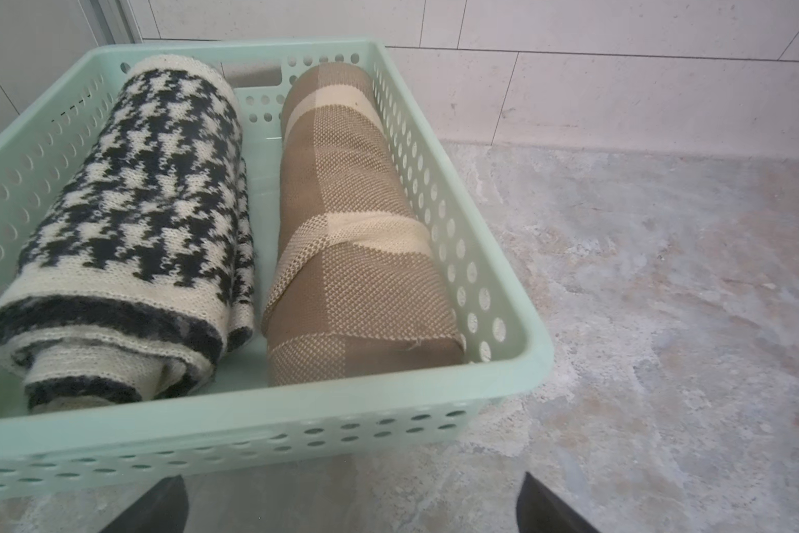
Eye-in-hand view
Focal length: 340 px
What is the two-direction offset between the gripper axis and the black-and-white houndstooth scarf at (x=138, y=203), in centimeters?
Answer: Left by 11.1 centimeters; up by 4.4 centimeters
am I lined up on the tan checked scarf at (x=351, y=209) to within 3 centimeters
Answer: No
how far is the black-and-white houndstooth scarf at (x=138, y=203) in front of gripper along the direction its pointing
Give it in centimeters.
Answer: 11.4 centimeters
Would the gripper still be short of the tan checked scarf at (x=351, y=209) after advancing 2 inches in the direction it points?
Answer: Yes
